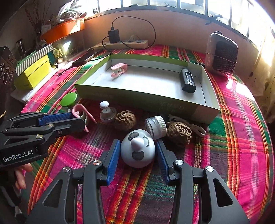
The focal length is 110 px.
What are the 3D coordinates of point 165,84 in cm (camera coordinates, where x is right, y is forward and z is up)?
(5.7, 20.1, 6.2)

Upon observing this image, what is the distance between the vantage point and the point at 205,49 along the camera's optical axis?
0.369 m

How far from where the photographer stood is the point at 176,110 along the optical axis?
0.141 m

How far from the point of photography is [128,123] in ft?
0.408

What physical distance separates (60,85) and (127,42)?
1.076 feet

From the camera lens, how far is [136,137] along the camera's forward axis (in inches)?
4.17

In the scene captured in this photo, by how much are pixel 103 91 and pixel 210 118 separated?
16.6 cm

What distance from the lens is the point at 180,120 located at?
131mm

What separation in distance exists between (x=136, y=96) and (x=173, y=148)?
8.4cm

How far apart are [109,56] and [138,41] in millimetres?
218

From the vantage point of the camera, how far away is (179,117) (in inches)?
5.80

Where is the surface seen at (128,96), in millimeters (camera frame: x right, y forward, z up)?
(-12, 149, 27)

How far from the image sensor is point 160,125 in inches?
4.54

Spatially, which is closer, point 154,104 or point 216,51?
point 154,104

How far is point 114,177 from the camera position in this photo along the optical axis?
10.3 centimetres

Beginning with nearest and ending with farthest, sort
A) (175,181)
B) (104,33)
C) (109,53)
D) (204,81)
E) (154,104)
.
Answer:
(175,181), (154,104), (204,81), (109,53), (104,33)

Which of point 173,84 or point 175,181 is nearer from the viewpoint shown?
point 175,181
